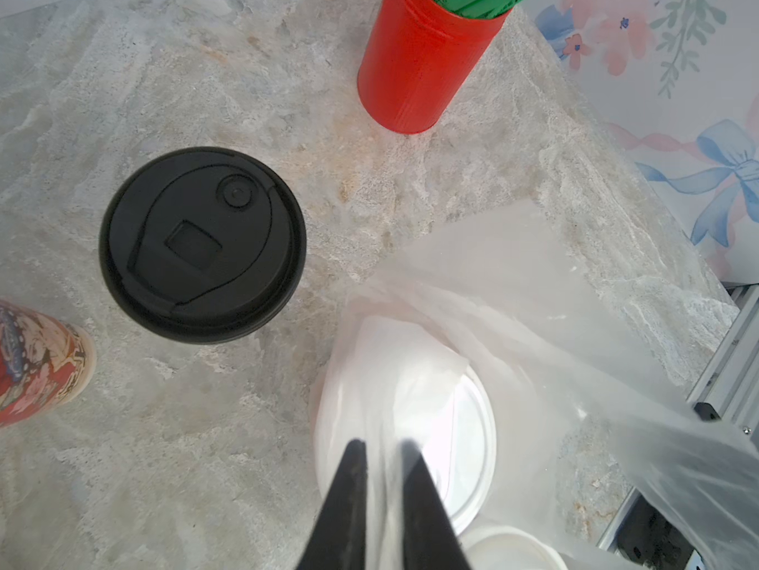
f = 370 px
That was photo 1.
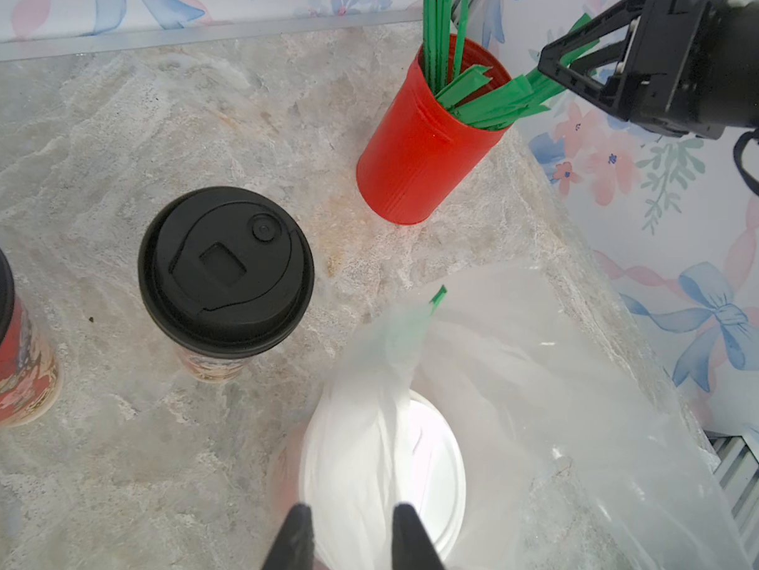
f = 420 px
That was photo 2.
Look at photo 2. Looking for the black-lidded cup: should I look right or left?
left
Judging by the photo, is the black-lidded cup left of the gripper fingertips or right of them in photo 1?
left
